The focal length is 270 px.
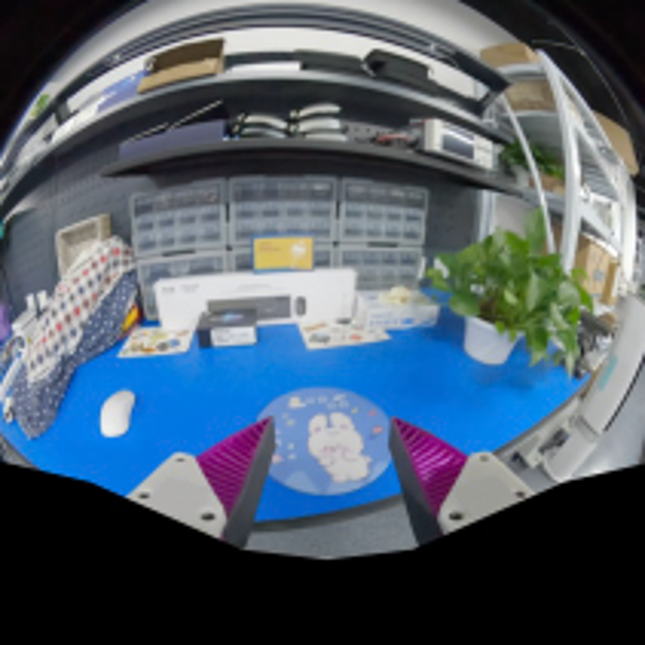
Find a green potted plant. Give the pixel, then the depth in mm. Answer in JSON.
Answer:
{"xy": [512, 291], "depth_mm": 428}

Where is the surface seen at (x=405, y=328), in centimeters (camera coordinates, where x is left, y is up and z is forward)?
(-22.3, -1.7, 70.1)

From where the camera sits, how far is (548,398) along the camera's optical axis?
41.2cm

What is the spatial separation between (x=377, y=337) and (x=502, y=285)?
32.8 cm

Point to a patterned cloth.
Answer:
(68,319)

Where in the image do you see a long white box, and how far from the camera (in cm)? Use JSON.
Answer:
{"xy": [255, 298], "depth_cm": 65.7}

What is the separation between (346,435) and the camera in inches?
15.01

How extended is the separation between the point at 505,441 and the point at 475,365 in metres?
0.234

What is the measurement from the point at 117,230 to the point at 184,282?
42.6cm

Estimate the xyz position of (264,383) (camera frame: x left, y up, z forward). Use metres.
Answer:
(0.111, -0.116, 0.493)

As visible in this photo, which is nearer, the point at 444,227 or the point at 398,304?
the point at 398,304

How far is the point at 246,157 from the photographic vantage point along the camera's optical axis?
62.5cm

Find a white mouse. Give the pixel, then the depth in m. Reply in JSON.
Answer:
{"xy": [117, 414], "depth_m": 0.340}

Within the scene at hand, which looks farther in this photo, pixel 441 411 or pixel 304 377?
pixel 304 377

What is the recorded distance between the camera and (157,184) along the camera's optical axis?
0.647 m

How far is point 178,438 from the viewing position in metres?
0.350

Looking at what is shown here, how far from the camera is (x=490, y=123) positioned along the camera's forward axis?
629mm

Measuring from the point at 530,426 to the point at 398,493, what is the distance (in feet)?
0.996

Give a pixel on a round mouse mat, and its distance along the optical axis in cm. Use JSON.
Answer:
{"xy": [331, 438], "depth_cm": 37.6}

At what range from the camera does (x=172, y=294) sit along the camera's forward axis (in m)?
0.604

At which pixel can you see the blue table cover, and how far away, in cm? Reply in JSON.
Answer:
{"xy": [322, 368], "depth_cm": 54.3}

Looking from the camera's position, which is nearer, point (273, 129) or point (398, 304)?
point (273, 129)

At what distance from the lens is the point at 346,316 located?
74.2cm
